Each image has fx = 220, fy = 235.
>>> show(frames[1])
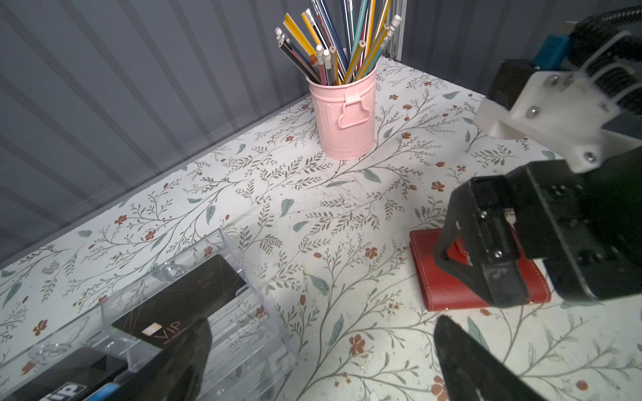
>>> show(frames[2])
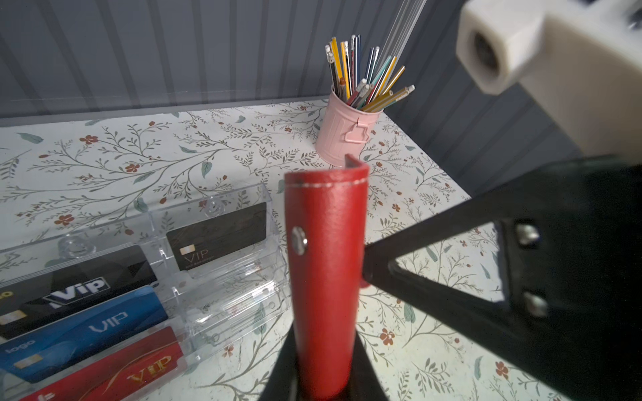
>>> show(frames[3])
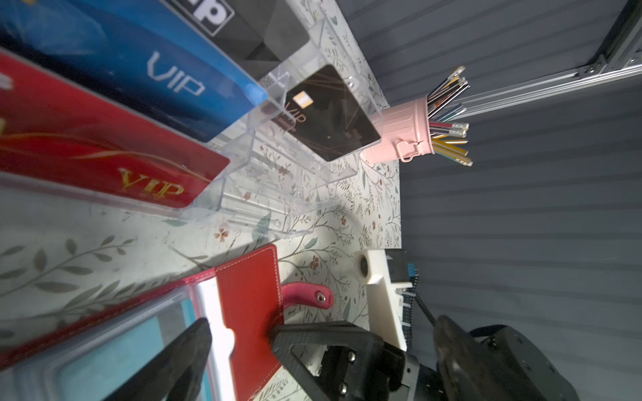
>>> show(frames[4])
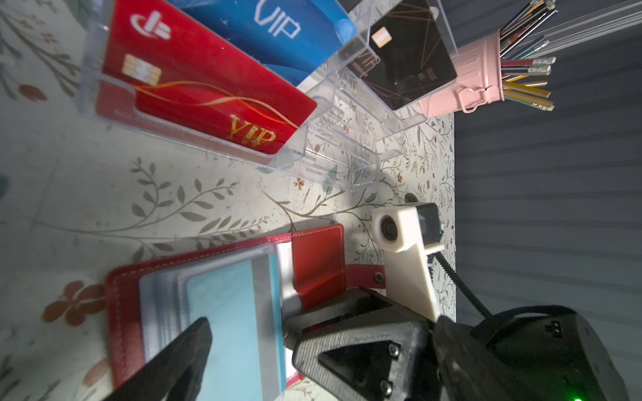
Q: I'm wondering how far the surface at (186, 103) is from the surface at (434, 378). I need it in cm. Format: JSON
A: {"result_cm": 20.5}
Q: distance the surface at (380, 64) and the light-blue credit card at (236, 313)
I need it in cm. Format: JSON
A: {"result_cm": 17.6}
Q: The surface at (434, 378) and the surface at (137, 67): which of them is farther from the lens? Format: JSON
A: {"result": "surface at (434, 378)"}
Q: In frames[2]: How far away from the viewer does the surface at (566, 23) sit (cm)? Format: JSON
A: {"result_cm": 7.0}
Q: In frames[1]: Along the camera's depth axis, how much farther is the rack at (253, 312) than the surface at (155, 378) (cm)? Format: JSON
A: {"result_cm": 18.3}
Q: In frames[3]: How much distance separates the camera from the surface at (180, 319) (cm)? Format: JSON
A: {"result_cm": 12.9}
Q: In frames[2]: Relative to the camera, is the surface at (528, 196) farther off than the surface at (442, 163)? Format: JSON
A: {"result": false}
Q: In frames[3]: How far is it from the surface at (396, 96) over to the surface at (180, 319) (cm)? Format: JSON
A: {"result_cm": 68.2}
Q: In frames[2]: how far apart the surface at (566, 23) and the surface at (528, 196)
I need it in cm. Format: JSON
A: {"result_cm": 5.2}
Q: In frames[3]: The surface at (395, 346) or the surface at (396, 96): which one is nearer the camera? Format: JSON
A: {"result": "surface at (395, 346)"}
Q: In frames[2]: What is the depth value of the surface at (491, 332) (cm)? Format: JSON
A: {"result_cm": 8.0}
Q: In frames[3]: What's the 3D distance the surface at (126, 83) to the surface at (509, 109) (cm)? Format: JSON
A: {"result_cm": 78.4}
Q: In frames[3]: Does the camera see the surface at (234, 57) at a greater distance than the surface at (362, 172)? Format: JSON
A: {"result": false}
